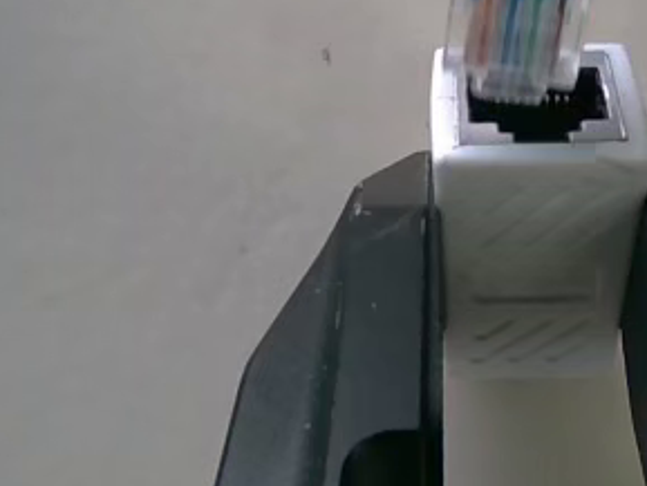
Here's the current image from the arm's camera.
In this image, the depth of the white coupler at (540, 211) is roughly 3.2 inches.
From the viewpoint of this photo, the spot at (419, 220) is 3.2 inches away.
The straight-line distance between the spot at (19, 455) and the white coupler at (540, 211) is 2.5 inches.
